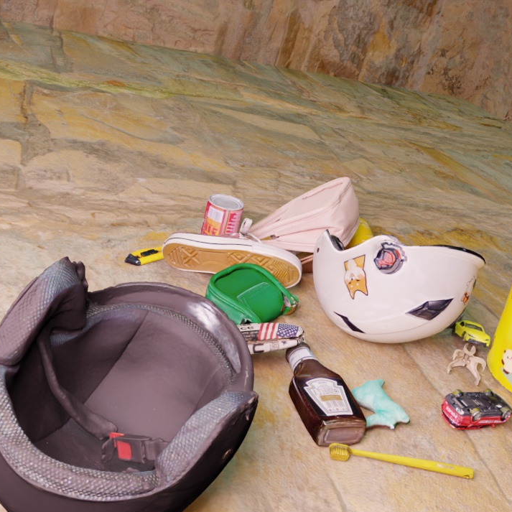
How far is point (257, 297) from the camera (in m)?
0.982
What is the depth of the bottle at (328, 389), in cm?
89.5
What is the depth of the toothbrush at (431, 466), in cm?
82.4
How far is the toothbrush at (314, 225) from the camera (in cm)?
128.8
